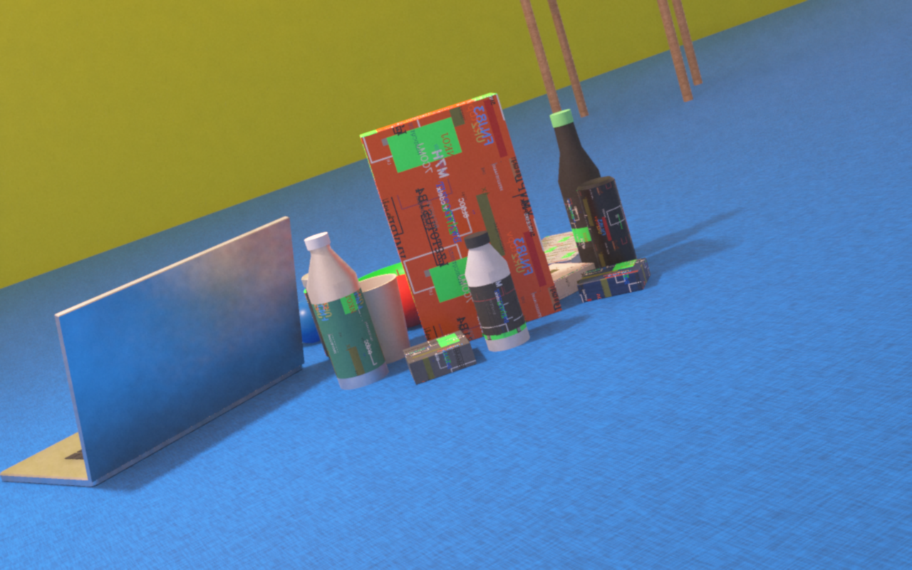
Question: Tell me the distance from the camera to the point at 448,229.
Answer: It's about 1.46 meters away.

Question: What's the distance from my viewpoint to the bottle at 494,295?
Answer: Roughly 1.38 meters.

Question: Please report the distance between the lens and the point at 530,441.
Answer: It's roughly 1.07 meters from the lens.

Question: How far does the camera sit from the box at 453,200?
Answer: That's 1.45 meters.

